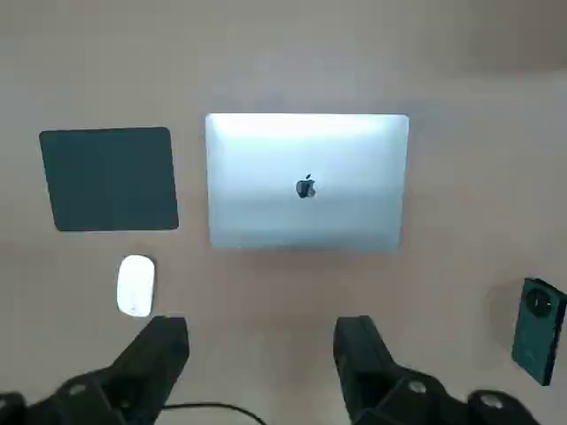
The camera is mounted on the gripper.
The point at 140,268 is 2.6 centimeters above the table.
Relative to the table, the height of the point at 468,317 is 0.0 centimeters.
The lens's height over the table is 54.5 centimeters.
